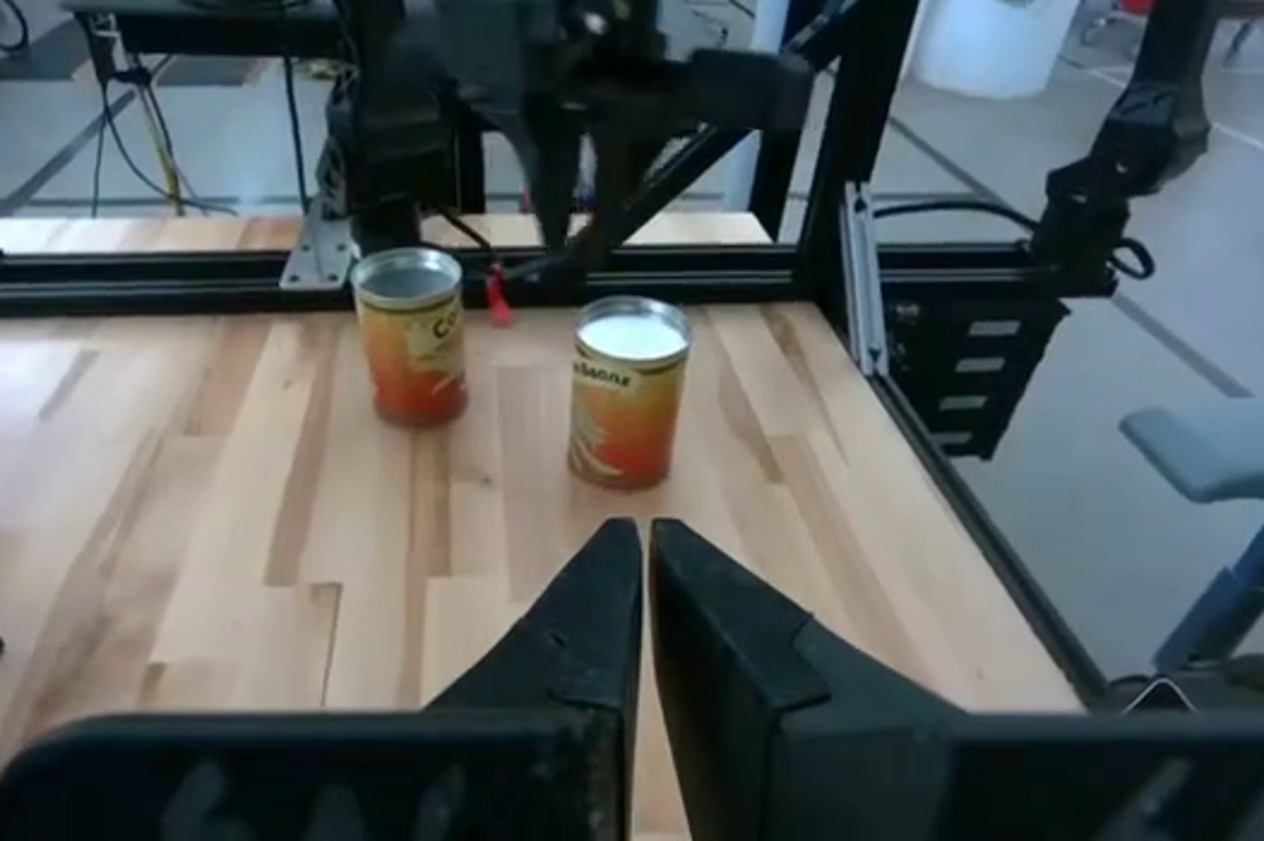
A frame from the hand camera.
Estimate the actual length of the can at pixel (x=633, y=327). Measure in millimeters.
Roughly 114 mm.
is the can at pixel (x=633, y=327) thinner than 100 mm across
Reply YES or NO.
YES.
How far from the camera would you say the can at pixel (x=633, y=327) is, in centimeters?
Roughly 44.6 cm.
